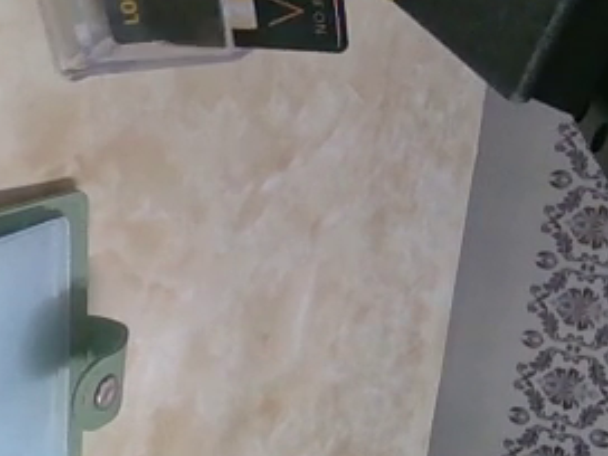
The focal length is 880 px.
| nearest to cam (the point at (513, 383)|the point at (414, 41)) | point at (414, 41) |
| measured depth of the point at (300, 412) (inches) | 17 |
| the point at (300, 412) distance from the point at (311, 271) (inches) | 3 |
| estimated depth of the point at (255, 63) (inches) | 13 |
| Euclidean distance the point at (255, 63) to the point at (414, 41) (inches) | 7 |
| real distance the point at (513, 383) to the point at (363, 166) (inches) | 13 |
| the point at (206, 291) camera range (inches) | 13 |
